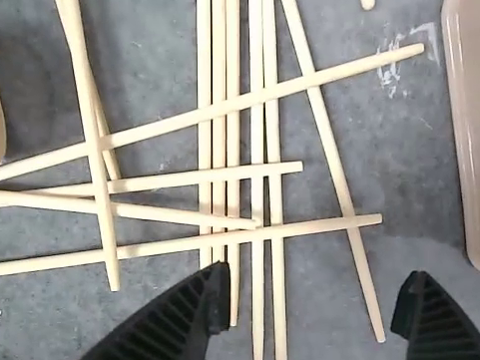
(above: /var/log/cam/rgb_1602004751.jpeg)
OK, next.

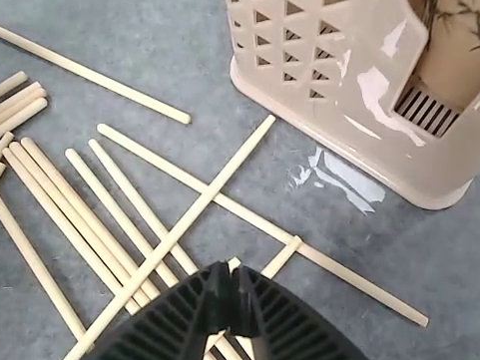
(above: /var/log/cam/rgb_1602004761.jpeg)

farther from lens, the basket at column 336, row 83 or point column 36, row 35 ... point column 36, row 35
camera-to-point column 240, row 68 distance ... 24 centimetres
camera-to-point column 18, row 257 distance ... 23 centimetres
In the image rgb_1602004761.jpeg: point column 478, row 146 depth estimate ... 16 centimetres
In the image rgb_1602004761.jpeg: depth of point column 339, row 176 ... 24 centimetres
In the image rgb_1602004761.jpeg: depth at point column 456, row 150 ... 18 centimetres
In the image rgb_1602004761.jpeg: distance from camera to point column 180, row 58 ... 27 centimetres
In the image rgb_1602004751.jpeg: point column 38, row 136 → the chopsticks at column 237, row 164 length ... 8 centimetres
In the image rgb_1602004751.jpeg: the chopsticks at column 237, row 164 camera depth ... 20 centimetres
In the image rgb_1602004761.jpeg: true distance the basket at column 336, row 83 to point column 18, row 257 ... 18 centimetres
